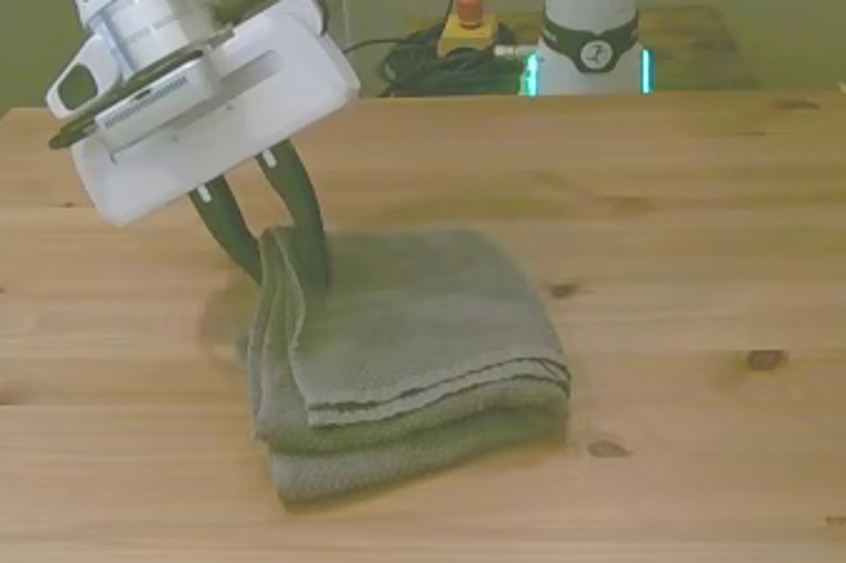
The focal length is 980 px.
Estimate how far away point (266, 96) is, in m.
0.633
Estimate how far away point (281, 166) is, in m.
0.648
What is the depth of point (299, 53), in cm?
62.3
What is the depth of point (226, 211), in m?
0.661
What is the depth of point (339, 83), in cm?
62.4
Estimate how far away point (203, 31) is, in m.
0.626
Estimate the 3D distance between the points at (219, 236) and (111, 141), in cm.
9.6
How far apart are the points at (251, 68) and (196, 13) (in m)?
0.049
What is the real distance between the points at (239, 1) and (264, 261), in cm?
17.8
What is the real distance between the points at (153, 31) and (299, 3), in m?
0.092
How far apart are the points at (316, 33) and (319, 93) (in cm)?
3.9
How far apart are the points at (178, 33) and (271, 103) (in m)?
0.072
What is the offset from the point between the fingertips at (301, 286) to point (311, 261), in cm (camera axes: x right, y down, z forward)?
0.9, -1.9, -1.7
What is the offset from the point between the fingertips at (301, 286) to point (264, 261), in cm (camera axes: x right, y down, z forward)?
-2.6, -1.7, 0.3
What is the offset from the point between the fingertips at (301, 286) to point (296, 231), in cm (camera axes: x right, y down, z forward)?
-0.1, -3.9, -1.9
